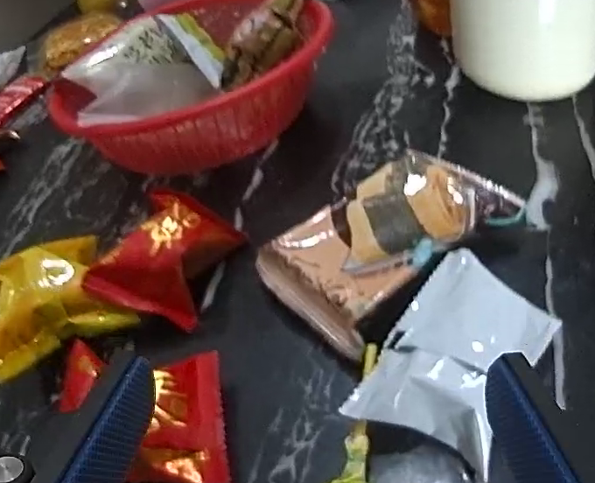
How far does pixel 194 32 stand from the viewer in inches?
11.80

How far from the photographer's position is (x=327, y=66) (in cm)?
36.8

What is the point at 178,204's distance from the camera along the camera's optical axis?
239mm

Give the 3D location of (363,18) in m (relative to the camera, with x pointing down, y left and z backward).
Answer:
(-0.184, -0.054, -0.417)

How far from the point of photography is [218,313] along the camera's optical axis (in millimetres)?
234

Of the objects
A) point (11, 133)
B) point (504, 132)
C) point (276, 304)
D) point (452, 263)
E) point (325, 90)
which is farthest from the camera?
point (11, 133)

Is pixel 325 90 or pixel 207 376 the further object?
pixel 325 90

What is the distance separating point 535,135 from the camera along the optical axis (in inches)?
10.81

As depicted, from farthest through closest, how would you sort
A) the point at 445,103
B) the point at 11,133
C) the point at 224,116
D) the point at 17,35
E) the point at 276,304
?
1. the point at 17,35
2. the point at 11,133
3. the point at 445,103
4. the point at 224,116
5. the point at 276,304

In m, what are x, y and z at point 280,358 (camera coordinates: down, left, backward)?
(0.047, 0.007, -0.212)

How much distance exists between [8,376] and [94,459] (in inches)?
5.91

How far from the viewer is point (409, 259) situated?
0.20 metres

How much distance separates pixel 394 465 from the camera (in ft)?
0.56

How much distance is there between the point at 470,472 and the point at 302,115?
23.6cm

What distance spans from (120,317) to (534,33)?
0.25 m

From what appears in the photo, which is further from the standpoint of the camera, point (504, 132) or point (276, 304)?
point (504, 132)

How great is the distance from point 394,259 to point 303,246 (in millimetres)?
37

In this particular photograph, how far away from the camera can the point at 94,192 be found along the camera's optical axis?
1.041 feet

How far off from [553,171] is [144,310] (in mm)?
208

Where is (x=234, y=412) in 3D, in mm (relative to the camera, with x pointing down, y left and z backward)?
(66, 24, -199)

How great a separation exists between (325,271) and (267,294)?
0.04m

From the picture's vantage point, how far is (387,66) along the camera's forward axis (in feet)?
1.16

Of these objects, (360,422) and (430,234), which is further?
(430,234)
